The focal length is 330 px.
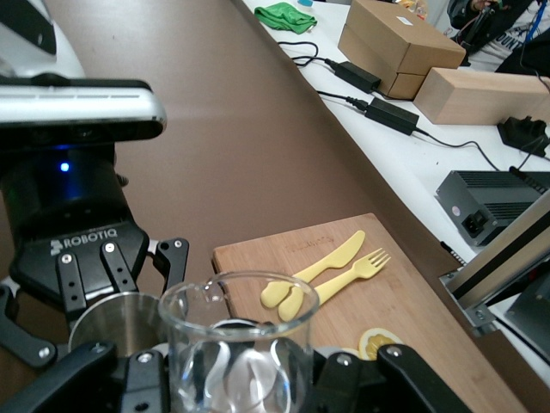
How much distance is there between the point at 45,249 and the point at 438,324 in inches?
15.20

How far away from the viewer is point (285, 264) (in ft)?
1.27

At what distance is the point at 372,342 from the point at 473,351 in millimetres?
123

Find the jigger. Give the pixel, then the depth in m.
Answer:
[116, 323], 0.190 m

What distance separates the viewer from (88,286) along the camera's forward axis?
0.19 metres

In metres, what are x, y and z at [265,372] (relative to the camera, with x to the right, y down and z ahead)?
(-0.004, 0.052, 0.105)

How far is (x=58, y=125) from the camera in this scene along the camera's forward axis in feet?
0.56

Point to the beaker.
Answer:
[236, 340]

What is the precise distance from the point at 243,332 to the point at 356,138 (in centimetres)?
60.3

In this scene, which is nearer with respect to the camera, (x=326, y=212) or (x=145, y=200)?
(x=145, y=200)

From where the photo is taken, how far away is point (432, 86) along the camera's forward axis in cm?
76.4

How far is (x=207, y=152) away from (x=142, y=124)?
33.7 cm

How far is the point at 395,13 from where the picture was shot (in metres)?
0.86

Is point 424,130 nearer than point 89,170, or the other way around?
point 89,170

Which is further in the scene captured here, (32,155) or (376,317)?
(376,317)

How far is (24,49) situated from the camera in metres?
0.19

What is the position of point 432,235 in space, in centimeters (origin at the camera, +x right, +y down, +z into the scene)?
(23.0, 4.0, 49.1)

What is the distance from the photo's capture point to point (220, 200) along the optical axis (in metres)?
0.46

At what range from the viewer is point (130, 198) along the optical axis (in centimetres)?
43.1
